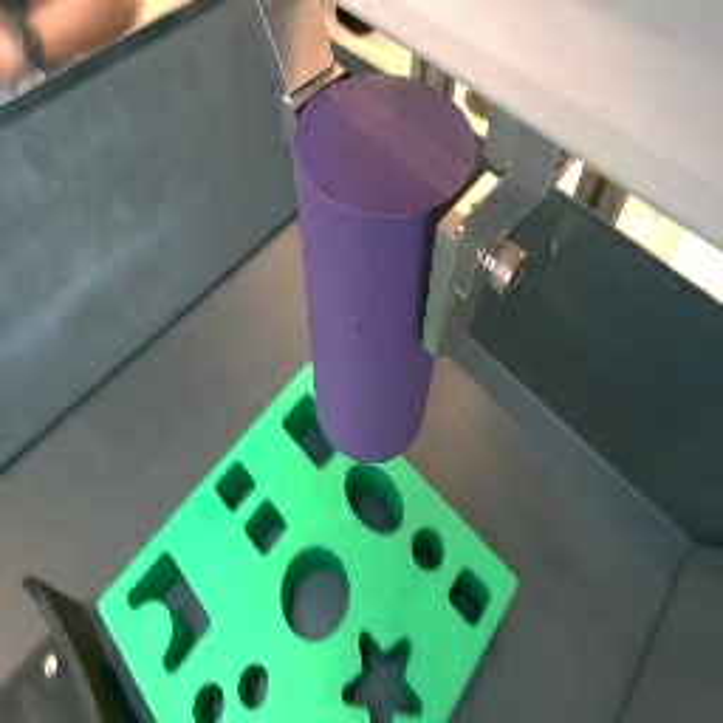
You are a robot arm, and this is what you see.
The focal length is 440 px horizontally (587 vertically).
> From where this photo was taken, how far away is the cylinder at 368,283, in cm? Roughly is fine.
roughly 12 cm
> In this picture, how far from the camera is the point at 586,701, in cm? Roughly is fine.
roughly 34 cm
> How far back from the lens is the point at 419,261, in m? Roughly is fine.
roughly 0.12 m
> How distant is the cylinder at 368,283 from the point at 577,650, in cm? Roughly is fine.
roughly 35 cm
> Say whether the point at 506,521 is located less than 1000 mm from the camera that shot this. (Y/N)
Y
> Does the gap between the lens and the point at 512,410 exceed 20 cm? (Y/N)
Y
